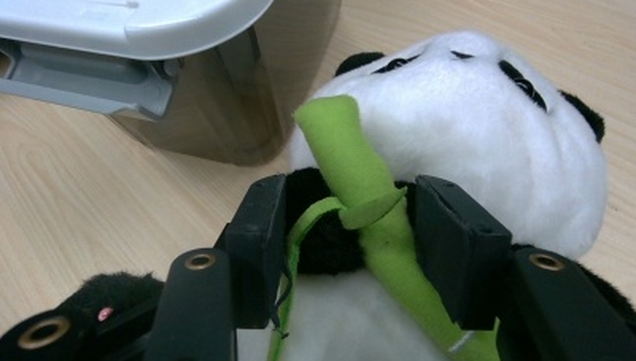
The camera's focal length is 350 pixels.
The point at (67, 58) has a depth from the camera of 0.15 meters.
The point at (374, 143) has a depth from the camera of 0.11 meters.
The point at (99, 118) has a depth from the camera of 0.28 meters.
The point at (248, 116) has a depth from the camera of 0.19 meters.
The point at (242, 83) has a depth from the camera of 0.17 meters.
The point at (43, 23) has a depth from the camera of 0.13 meters.
